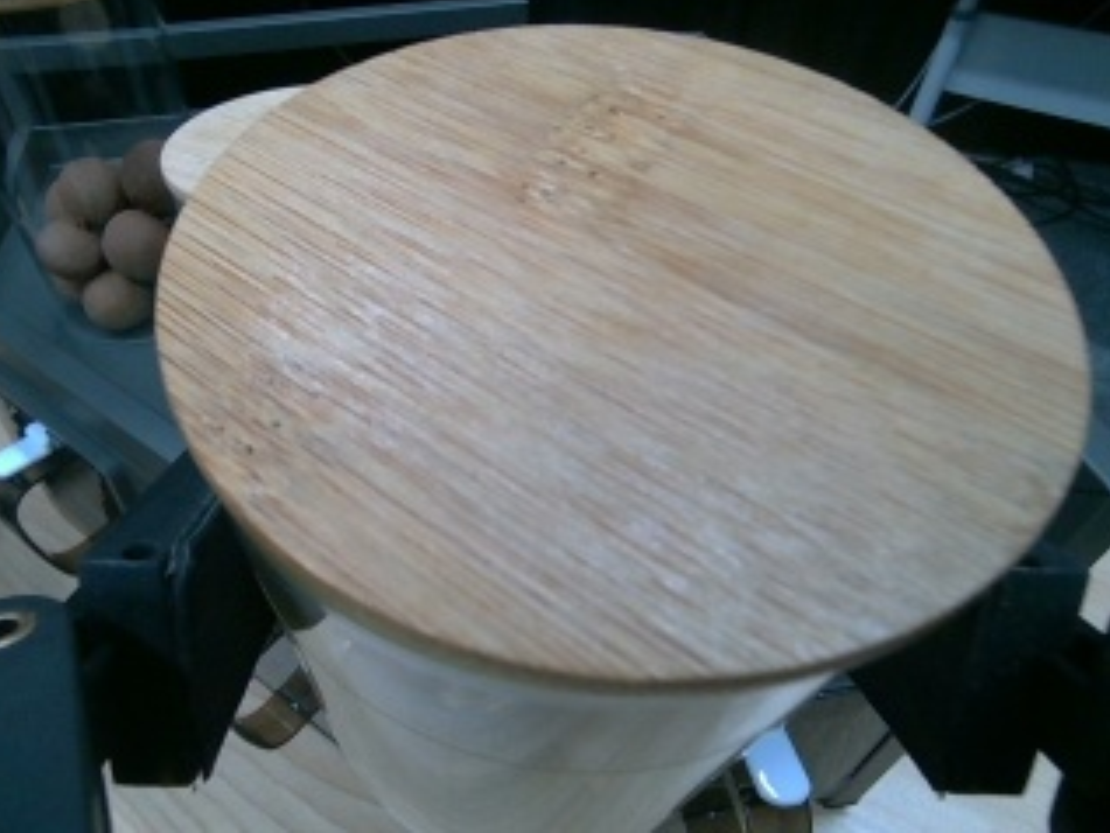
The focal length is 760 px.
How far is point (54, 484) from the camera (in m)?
0.267
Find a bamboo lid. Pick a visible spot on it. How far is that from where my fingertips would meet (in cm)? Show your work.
Where the fingertips would meet: pixel (531, 457), depth ≈ 11.2 cm
Bamboo lid: pixel (625, 351), depth ≈ 5.9 cm
Forward = object depth - fingertip depth = 5.9 - 11.2 = -5.3 cm
Right of the fingertips ≈ 0.3 cm
Down from the fingertips ≈ -1.1 cm
Distance = sqrt(forward^2 + right^2 + down^2) = sqrt((-5.3)^2 + 0.3^2 + (-1.1)^2) = 5.4 cm
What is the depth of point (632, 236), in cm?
6.7
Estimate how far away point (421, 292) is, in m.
0.062
